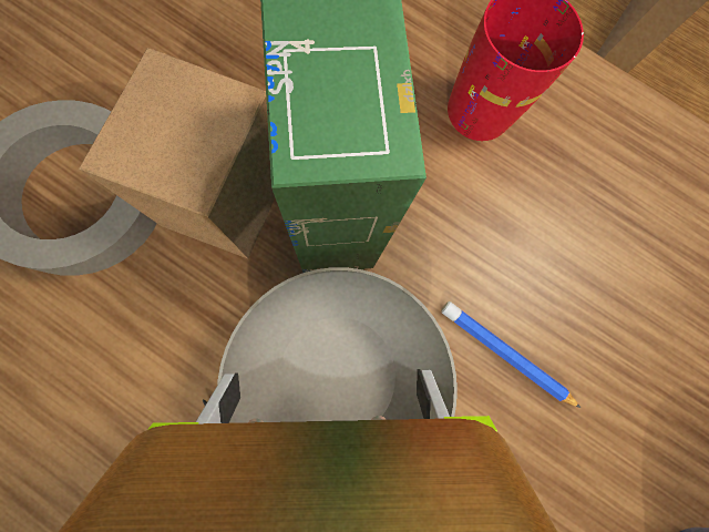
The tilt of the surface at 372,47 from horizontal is 0°.
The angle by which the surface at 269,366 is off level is 54°.
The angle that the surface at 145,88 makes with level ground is 0°.
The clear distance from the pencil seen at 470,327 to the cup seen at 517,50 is 12.4cm.
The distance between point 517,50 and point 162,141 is 23.6cm.
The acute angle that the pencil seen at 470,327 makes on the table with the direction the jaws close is 38°.
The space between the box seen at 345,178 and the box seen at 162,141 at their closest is 0.8cm.
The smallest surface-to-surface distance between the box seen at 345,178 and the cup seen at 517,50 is 7.6cm.
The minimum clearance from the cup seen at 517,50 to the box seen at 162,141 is 12.5cm.
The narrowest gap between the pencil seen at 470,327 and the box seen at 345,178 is 5.4cm.
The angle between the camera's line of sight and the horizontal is 78°.
